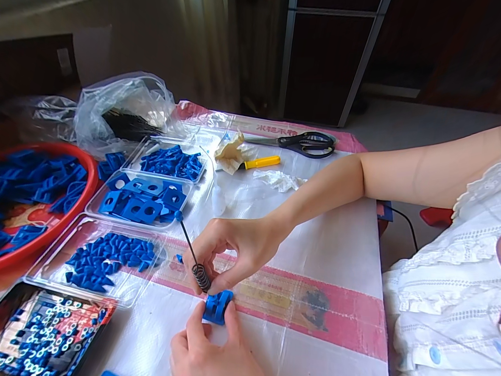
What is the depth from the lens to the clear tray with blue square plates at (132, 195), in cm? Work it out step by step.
Opposite edges: (98, 190), (184, 207)
True size parallel to the image plane ≈ 16.5 cm
Apparent size = √((184 − 98)² + (207 − 190)²) = 88 px
Focal length ≈ 220 px
Depth = focal length × true size / apparent size = 220 × 16.5 / 88 = 41.2 cm
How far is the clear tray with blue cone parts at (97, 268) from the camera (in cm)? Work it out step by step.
Opposite edges: (23, 281), (167, 254)
True size parallel to the image plane ≈ 23.3 cm
Apparent size = √((167 − 23)² + (281 − 254)²) = 147 px
Depth = focal length × true size / apparent size = 220 × 23.3 / 147 = 34.9 cm
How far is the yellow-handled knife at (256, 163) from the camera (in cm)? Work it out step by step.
Opposite edges: (238, 167), (280, 159)
True size parallel to the image plane ≈ 9.6 cm
Apparent size = √((280 − 238)² + (167 − 159)²) = 43 px
Depth = focal length × true size / apparent size = 220 × 9.6 / 43 = 49.1 cm
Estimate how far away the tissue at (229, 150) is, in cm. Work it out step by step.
Opposite edges: (216, 163), (243, 135)
True size parallel to the image plane ≈ 8.5 cm
Apparent size = √((243 − 216)² + (163 − 135)²) = 39 px
Depth = focal length × true size / apparent size = 220 × 8.5 / 39 = 47.9 cm
